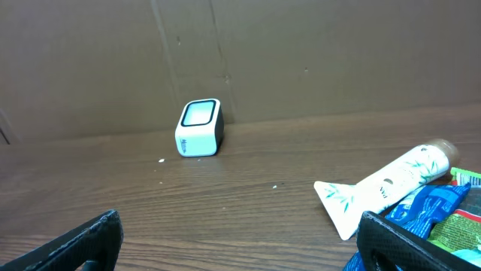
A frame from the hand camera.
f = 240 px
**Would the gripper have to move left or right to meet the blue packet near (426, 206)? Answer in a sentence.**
From the hand's current position, the blue packet near (426, 206) is to the right.

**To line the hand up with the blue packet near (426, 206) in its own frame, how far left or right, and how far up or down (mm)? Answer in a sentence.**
The alignment correction needed for the blue packet near (426, 206) in the end effector's frame is 201 mm to the right and 107 mm down.

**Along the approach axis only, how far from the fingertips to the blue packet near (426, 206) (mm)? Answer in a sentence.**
The forward offset of the blue packet near (426, 206) from the gripper's fingertips along the tool axis is 133 mm.

